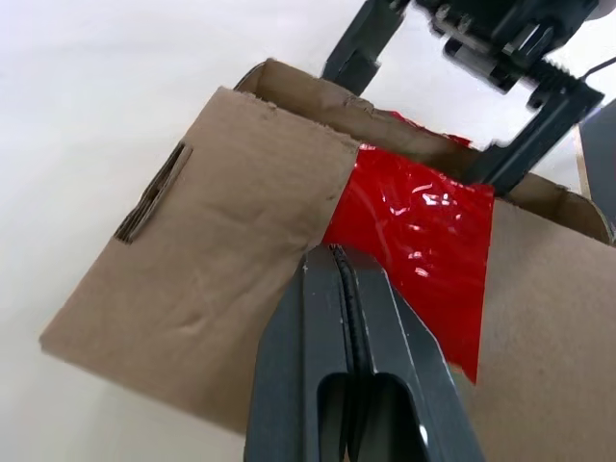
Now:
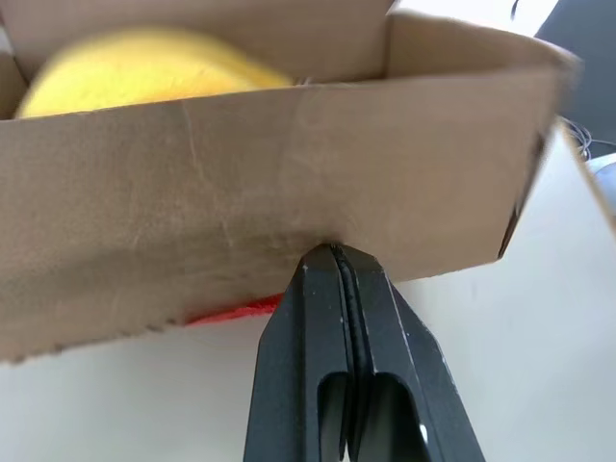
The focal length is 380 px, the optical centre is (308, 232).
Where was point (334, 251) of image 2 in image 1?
on the gripper
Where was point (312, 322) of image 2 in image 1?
on the gripper
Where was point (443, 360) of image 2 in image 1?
on the gripper
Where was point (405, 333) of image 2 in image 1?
on the gripper
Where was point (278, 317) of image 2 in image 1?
on the gripper
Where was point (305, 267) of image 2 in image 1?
on the gripper
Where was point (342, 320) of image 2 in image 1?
on the gripper
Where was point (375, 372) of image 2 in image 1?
on the gripper
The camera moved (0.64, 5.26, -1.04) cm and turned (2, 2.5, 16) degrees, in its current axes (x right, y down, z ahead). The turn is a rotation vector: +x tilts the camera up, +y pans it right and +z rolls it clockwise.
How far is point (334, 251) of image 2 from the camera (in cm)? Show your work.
In image 1: it moves with the camera, so can't triangulate
Estimated depth ≈ 8.5 cm
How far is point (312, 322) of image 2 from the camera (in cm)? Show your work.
In image 1: it moves with the camera, so can't triangulate
Estimated depth ≈ 6.2 cm
